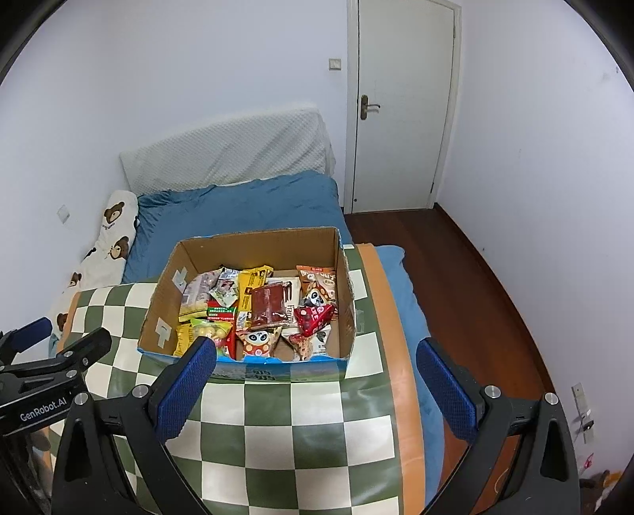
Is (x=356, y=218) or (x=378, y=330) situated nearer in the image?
(x=378, y=330)

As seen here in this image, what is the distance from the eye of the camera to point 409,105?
139.0 cm

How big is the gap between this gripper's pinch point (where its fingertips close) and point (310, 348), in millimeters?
248

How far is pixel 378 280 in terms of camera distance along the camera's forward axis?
478mm

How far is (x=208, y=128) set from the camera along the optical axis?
1291mm

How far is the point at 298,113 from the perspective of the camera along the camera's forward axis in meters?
1.331

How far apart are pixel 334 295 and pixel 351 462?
29.8cm

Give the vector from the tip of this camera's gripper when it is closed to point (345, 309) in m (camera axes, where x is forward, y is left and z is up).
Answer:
(0.241, -0.045, -0.027)

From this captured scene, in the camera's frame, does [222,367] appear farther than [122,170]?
No

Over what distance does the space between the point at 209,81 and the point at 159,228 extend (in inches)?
38.89

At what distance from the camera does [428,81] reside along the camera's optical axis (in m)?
1.248

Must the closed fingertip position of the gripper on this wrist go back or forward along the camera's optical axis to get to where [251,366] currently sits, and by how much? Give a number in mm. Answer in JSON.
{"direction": "forward", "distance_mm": 168}

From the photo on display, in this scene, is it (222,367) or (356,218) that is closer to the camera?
(222,367)

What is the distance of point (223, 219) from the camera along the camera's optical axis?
4.134 ft

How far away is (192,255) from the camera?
1.562 ft

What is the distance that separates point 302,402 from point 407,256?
154.7 cm

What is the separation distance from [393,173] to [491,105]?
99.8cm

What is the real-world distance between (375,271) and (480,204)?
155.7 centimetres

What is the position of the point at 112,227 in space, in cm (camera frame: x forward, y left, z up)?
(105.9, 120.1, 23.5)

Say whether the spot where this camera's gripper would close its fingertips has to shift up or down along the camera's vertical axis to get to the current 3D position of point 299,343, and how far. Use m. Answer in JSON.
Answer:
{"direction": "down", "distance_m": 0.080}

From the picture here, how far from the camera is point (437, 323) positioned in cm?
131.7

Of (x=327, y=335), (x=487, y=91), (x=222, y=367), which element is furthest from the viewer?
(x=487, y=91)

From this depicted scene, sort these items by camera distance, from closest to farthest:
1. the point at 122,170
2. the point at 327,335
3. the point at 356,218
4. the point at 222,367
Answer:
the point at 222,367
the point at 327,335
the point at 122,170
the point at 356,218

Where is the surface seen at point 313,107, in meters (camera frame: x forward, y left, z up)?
(1.345, 0.016, 1.041)

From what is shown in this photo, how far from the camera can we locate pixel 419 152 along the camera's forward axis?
5.522 feet

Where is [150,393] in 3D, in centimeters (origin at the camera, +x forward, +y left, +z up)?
(6.2, 5.7, -4.3)

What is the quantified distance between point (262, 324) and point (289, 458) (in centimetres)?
22.4
